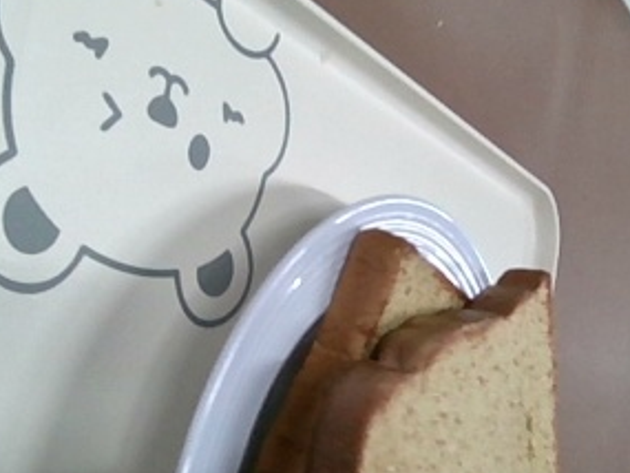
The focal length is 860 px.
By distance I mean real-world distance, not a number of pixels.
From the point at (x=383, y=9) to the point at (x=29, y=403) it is 0.21 meters.
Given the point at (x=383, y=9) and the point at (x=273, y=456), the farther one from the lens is the point at (x=383, y=9).
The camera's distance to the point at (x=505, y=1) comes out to 0.45 meters.
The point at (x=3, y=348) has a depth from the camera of 0.22 meters.
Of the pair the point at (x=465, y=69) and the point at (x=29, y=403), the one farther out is the point at (x=465, y=69).
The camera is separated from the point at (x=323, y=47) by 0.31 meters.
